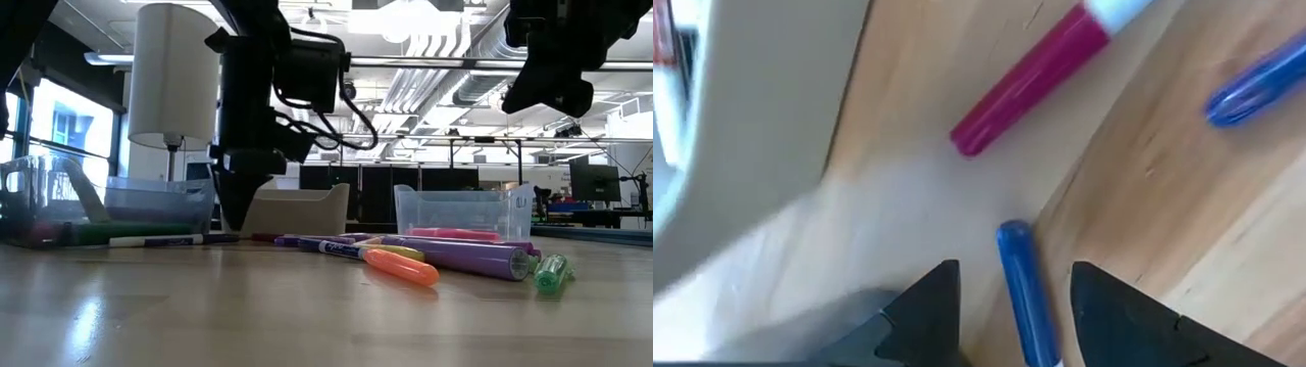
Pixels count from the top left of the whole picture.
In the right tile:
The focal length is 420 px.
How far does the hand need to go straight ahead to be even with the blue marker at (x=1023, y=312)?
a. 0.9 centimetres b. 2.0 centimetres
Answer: a.
